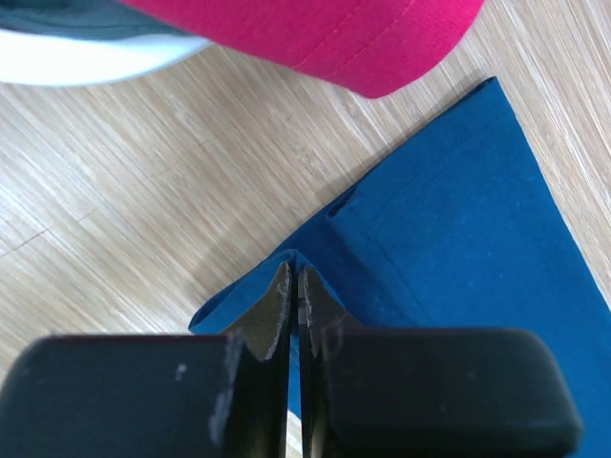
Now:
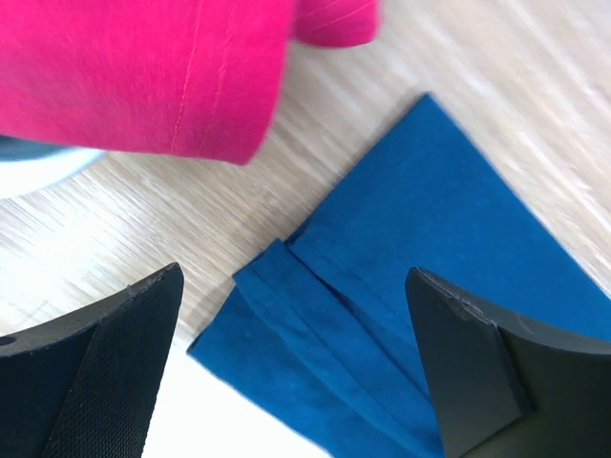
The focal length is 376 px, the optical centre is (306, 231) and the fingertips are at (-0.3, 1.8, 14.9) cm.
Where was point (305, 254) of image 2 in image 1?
[346, 228]
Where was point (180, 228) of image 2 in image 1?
[210, 175]
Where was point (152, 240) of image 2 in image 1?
[175, 184]
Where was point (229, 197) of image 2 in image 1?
[269, 150]
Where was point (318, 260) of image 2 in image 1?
[356, 237]
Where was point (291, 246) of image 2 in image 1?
[331, 217]
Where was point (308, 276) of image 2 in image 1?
[343, 251]
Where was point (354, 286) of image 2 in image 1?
[385, 269]
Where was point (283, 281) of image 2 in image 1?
[318, 254]
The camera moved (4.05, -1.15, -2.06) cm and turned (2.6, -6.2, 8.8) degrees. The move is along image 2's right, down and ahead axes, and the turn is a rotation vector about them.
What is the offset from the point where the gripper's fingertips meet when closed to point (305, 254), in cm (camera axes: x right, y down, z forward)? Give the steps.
In image 1: (346, 228)
Lens distortion: small
With the camera's turn undone = (346, 228) rotated by (-2.6, 6.2, -8.8) degrees = (388, 236)
Parallax in x = 388 - 305 = 83 px
Pixels from centre = 388 - 306 = 82 px
Depth = (focal length * move right - pixels from centre * move ahead) / parallax = (376 * 4.05 - 82 * (-2.06)) / 83 = (1522.8 - (-168.92)) / 83 = 1691.72 / 83 = 20.4 cm
Right of the camera = (x - centre x) * depth / focal length = (305 - 306) * 20.4 / 376 = -0.1 cm
Down from the camera = (y - centre y) * depth / focal length = (254 - 231) * 20.4 / 376 = 1.2 cm
Offset = (right, down, depth) - fingertips = (-0.1, 1.2, 20.4) - (-0.3, 1.8, 14.9) = (0.2, -0.6, 5.5) cm
Would the fingertips close on that exact spot? no
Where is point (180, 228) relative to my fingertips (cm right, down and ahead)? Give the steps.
In image 1: (210, 175)
Lens distortion: small
With the camera's turn undone = (210, 175) rotated by (-2.6, 6.2, -8.8) degrees = (247, 205)
Parallax in x = 247 - 180 = 67 px
Pixels from centre = 247 - 306 = -59 px
Depth = (focal length * move right - pixels from centre * move ahead) / parallax = (376 * 4.05 - (-59) * (-2.06)) / 67 = (1522.8 - 121.54) / 67 = 1401.26 / 67 = 20.9 cm
Right of the camera = (x - centre x) * depth / focal length = (180 - 306) * 20.9 / 376 = -7.0 cm
Down from the camera = (y - centre y) * depth / focal length = (228 - 231) * 20.9 / 376 = -0.2 cm
Offset = (right, down, depth) - fingertips = (-7.0, -0.2, 20.9) - (-0.3, 1.8, 14.9) = (-6.7, -2.0, 6.0) cm
Would the fingertips close on that exact spot? no
